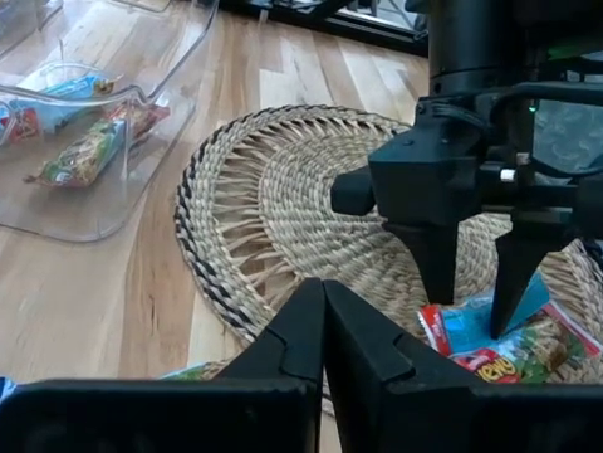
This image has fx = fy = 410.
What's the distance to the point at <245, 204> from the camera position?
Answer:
Somewhere near 12.4 in.
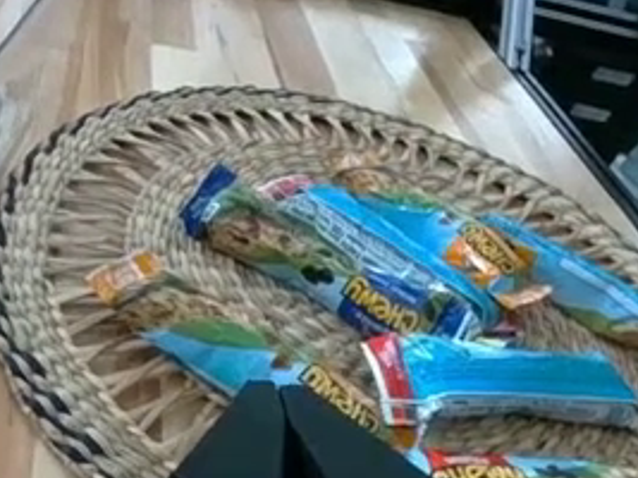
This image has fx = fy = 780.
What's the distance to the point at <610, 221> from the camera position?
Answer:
Somewhere near 20.7 in.
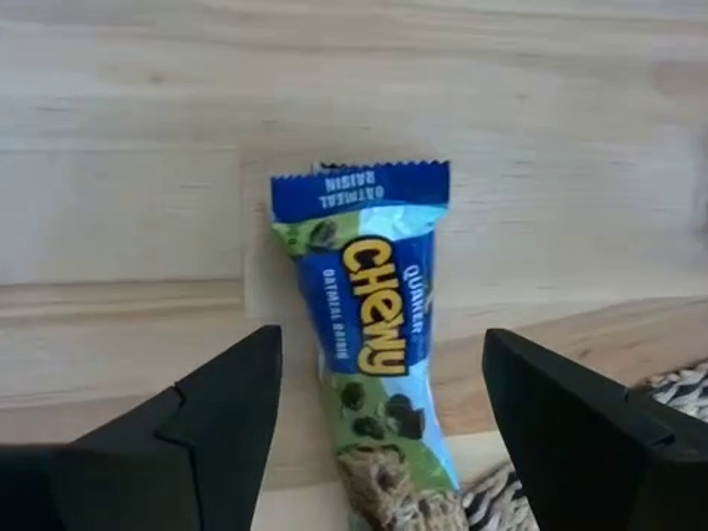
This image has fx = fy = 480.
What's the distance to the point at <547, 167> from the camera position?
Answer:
Somewhere near 5.2 in.
